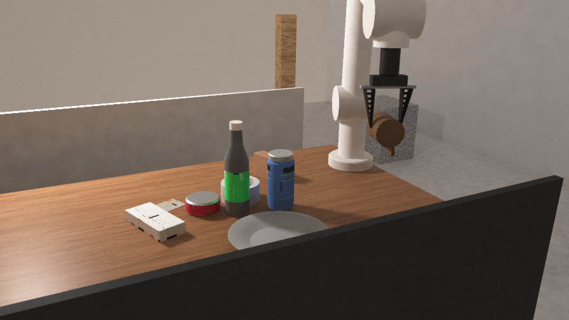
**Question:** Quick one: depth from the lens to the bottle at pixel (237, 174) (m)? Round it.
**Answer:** 1.16 m

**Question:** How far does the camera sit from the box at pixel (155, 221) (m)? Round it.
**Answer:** 1.11 m

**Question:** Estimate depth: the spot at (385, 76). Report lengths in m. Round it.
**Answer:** 1.14 m

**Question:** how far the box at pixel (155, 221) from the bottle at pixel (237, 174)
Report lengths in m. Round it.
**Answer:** 0.21 m

